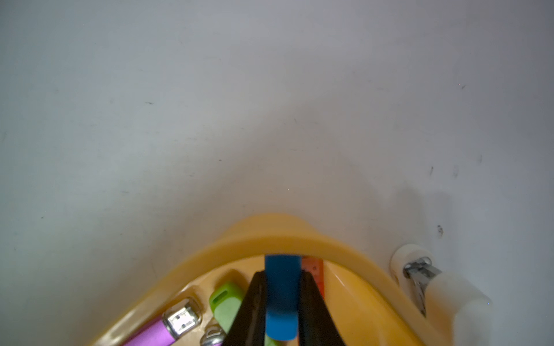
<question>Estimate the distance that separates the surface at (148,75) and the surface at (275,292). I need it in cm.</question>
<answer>12.3 centimetres</answer>
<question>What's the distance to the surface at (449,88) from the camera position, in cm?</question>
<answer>12.2 centimetres</answer>
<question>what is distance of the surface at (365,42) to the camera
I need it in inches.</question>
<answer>4.5 inches</answer>
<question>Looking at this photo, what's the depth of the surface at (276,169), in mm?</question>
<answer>117 millimetres</answer>
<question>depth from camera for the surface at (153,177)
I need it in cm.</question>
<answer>11.0 centimetres</answer>
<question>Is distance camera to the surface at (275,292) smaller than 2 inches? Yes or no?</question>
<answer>No</answer>
